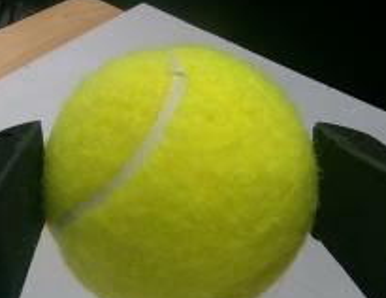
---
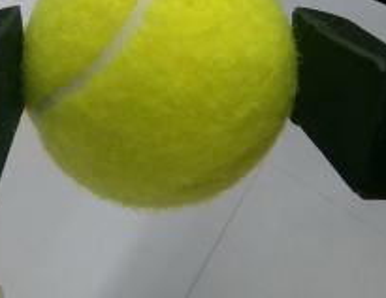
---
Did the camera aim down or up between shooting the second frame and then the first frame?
up
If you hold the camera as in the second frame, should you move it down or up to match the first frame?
up
